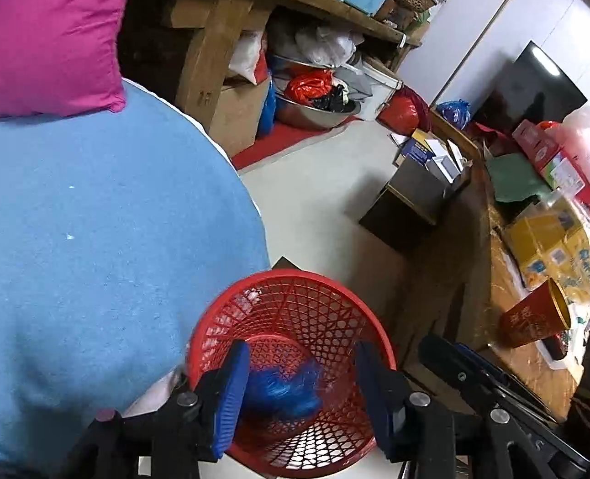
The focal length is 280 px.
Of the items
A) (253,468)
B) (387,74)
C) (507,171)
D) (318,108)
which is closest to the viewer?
(253,468)

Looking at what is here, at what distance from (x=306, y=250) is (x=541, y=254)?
63.4 centimetres

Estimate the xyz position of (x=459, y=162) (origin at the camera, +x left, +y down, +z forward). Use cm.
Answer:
(-110.1, -55.9, 162.5)

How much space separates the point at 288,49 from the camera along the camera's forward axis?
3.132 feet

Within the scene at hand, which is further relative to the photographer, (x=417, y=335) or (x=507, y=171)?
(x=507, y=171)

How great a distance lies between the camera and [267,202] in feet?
3.016

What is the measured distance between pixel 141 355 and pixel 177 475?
7.76 inches

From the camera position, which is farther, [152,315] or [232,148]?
[232,148]

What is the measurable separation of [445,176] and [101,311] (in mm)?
1657

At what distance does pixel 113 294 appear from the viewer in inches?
7.80

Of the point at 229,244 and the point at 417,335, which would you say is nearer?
the point at 229,244

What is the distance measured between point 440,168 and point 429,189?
67.1cm

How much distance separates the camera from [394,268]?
3.051 ft

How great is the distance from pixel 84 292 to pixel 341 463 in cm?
29.5

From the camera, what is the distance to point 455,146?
1.701m

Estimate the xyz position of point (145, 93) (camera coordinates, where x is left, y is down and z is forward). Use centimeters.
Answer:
(24.5, -25.1, 37.2)

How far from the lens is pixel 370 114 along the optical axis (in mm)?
1676

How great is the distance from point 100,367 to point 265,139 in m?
1.094

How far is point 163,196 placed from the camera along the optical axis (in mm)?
272

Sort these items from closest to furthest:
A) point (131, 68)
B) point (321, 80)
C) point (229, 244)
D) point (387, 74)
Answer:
point (229, 244) → point (131, 68) → point (321, 80) → point (387, 74)

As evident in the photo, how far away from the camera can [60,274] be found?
6.98 inches

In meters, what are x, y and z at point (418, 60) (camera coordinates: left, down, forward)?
(-0.912, -1.411, 1.675)

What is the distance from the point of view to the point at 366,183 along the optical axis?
3.979ft
